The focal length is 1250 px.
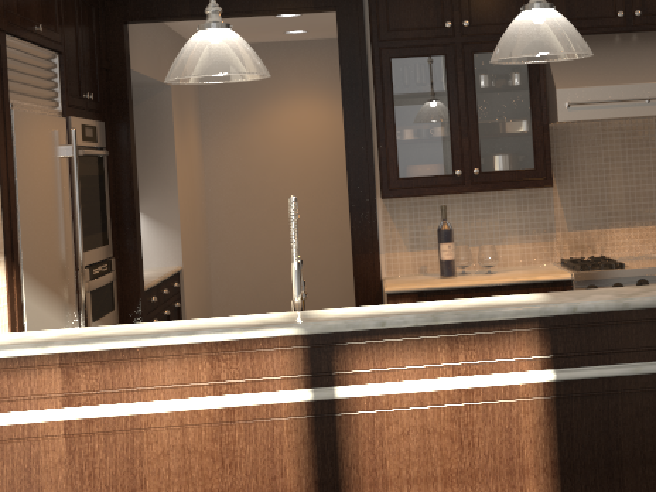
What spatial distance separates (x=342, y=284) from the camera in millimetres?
10400

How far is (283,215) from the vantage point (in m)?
10.4

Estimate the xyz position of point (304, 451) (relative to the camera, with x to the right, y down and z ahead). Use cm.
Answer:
(-6, 57, 357)

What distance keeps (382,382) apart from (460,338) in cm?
25

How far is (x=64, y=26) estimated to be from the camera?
584cm

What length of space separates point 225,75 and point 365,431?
1191 mm

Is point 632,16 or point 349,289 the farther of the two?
point 349,289

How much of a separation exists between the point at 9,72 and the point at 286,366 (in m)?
2.09

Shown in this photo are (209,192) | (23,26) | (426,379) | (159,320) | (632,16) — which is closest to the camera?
(426,379)

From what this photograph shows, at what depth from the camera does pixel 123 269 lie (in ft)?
22.5

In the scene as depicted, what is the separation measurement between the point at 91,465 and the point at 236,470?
0.40 metres

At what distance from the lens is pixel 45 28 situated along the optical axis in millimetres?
5505

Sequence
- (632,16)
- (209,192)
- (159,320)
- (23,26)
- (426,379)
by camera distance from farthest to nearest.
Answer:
(209,192)
(159,320)
(632,16)
(23,26)
(426,379)

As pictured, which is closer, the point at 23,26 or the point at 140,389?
the point at 140,389

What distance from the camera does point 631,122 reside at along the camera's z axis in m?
6.75

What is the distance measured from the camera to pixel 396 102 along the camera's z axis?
6486 mm

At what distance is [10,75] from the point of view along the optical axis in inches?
197

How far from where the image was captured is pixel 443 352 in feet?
11.6

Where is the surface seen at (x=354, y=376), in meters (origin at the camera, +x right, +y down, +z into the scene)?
(0.08, 0.36, 3.54)

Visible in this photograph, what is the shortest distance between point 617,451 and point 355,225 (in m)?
3.41

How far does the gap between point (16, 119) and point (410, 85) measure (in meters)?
2.26

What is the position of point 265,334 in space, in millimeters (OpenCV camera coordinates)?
(-171, 242, 3523)

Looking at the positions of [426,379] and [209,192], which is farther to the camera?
[209,192]
